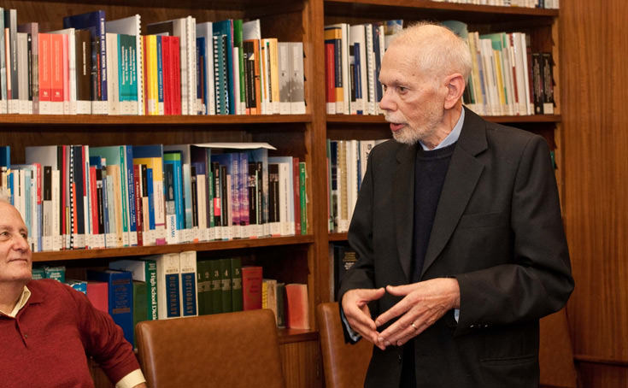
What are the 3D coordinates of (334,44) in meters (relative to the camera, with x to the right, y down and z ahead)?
(0.08, -0.58, 3.39)

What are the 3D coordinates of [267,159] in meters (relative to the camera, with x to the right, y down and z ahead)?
(-0.18, -0.13, 3.29)

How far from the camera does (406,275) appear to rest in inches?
86.9

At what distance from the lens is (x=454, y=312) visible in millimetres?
2096

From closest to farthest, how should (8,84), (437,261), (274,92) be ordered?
1. (437,261)
2. (8,84)
3. (274,92)

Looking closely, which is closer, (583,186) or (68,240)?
(68,240)

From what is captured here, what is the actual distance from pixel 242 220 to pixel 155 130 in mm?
511

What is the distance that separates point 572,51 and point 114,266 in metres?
2.13

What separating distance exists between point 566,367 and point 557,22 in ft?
4.92

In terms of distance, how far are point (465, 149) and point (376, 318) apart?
0.50m

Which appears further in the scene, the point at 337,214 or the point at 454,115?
the point at 337,214

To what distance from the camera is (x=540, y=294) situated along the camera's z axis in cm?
205

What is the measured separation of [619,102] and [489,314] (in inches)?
73.2

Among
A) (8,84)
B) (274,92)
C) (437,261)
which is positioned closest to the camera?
(437,261)

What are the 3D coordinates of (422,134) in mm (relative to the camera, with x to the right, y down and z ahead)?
(279, -153, 2240)

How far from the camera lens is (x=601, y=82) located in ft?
11.9

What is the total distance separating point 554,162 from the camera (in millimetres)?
3838

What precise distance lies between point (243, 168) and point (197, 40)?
1.63 ft

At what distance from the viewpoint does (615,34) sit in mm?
3555

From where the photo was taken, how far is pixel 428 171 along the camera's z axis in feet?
7.43

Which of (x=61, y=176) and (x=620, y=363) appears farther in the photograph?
(x=620, y=363)

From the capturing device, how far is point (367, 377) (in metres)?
2.31

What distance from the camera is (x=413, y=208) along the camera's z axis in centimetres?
225
